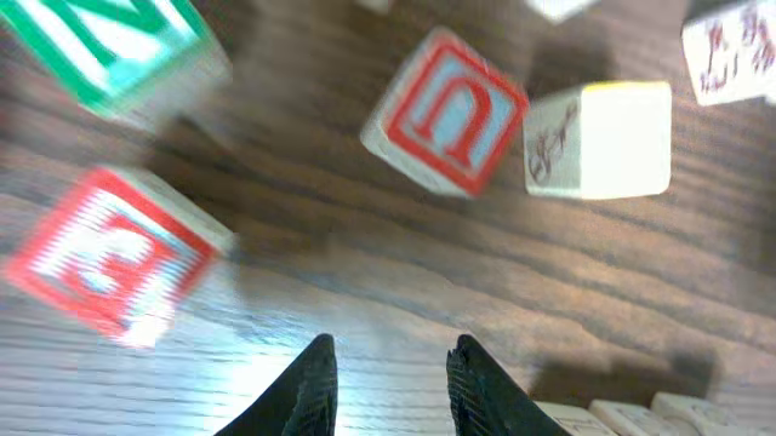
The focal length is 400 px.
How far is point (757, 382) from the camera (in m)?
0.17
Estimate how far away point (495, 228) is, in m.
0.14
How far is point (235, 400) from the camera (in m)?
0.12
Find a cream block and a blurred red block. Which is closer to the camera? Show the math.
Cream block: at (602, 138), depth ≈ 10.8 cm
Blurred red block: at (112, 252), depth ≈ 8.2 cm
Comparison: 8.2 < 10.8
Closer to the camera: blurred red block
